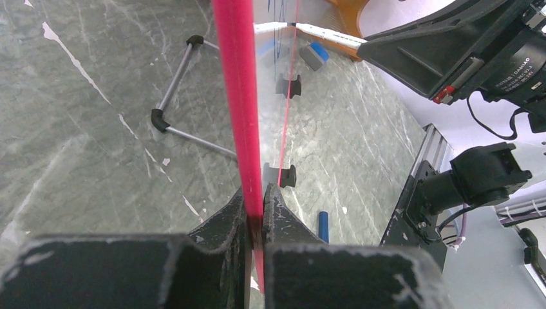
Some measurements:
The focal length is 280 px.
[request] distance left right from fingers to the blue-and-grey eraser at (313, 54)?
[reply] For the blue-and-grey eraser at (313, 54): 7.6 cm right.
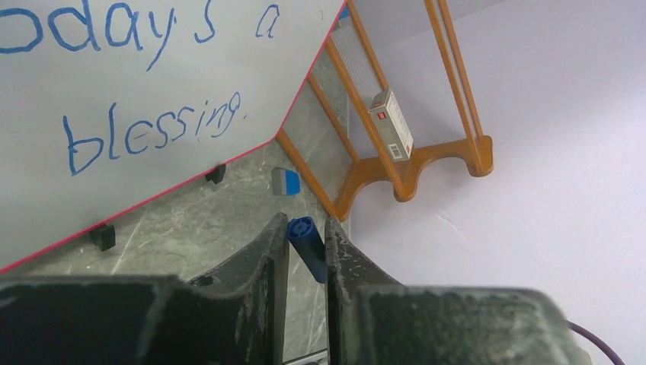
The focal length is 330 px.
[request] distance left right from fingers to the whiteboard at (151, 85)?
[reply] For the whiteboard: 12.4 cm left.
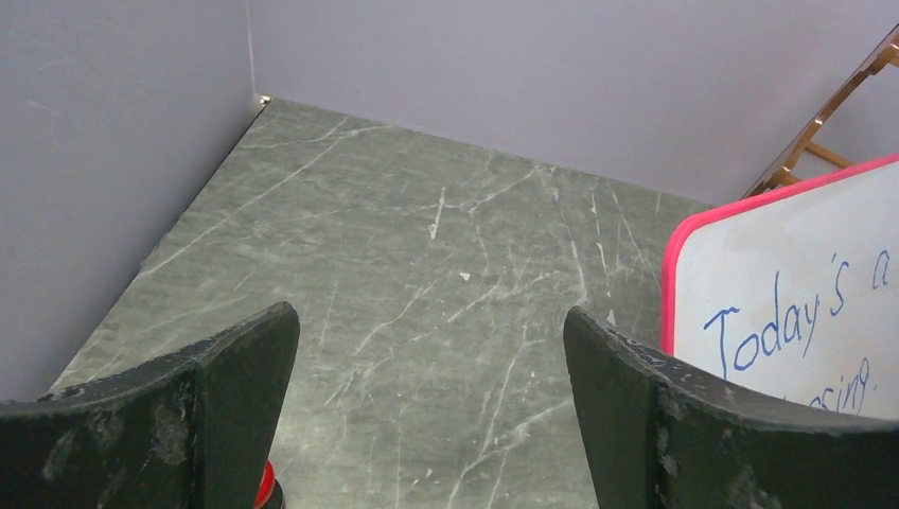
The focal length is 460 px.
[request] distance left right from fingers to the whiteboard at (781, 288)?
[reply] For the whiteboard: 22.3 cm right.
